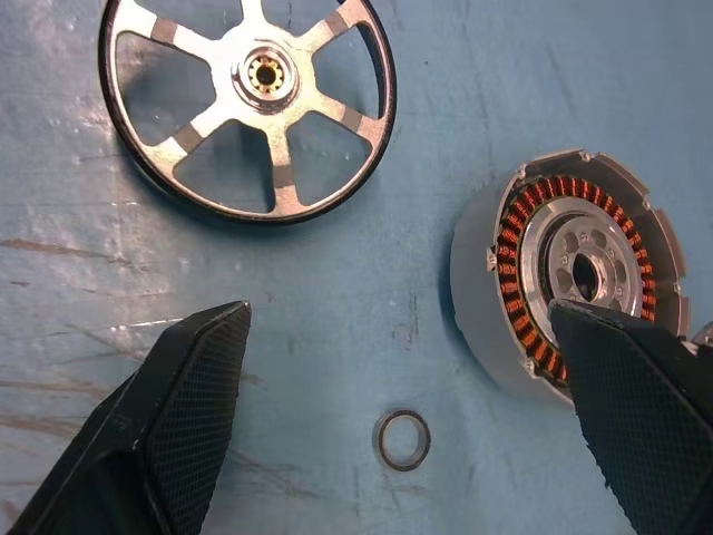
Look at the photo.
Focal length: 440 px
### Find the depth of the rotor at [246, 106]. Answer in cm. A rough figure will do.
12 centimeters or so.

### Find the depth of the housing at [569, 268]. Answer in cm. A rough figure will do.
16 centimeters or so.

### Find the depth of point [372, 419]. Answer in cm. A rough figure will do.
15 centimeters or so.

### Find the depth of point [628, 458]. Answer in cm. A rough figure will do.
7 centimeters or so.

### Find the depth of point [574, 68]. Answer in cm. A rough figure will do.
23 centimeters or so.

